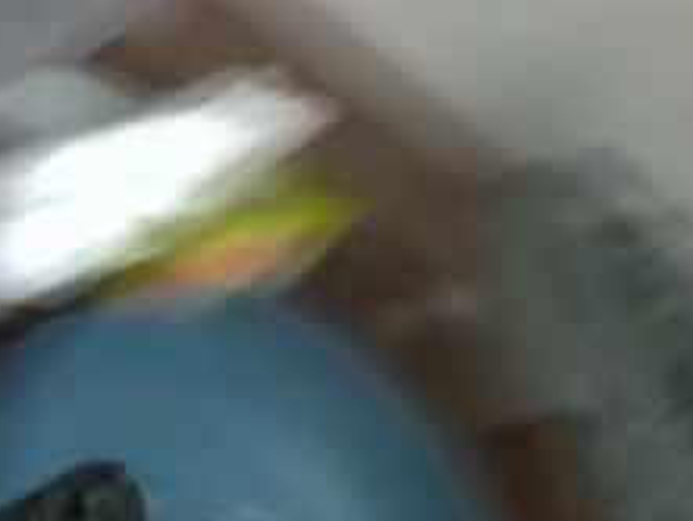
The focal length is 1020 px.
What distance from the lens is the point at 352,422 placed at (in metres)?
0.400

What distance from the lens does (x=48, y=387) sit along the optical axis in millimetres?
323

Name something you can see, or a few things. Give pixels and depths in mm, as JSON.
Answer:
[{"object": "dark-blue bowl", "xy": [186, 440], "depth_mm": 368}]

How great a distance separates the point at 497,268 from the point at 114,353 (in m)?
0.366

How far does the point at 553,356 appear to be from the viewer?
0.617m

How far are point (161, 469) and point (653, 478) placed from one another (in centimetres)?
29.7

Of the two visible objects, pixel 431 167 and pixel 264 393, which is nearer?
pixel 264 393

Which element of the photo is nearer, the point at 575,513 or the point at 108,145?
the point at 108,145

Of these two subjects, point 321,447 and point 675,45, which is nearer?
point 321,447

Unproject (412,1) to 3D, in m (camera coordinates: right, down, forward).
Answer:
(0.046, -0.180, 0.706)

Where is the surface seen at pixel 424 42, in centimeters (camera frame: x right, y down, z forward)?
(5.7, -15.8, 73.5)

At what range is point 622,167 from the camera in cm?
87.3

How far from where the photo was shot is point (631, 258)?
701mm

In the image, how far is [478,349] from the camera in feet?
2.144

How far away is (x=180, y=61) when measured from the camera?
597 millimetres

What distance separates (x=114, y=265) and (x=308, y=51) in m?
0.365

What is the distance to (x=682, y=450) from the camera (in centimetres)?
56.3

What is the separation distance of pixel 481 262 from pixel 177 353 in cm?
34.9
